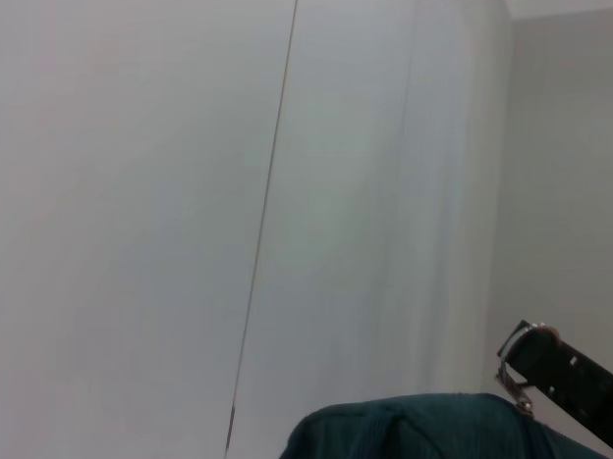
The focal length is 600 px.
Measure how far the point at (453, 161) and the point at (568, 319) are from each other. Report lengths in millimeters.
578 millimeters
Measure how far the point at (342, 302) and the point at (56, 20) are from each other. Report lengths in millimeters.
538 millimeters
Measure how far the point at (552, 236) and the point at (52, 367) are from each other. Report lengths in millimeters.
1445 millimeters
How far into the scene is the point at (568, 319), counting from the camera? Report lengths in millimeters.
1553 millimeters
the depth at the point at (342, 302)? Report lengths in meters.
0.850 meters
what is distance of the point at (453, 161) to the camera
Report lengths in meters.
1.297 meters
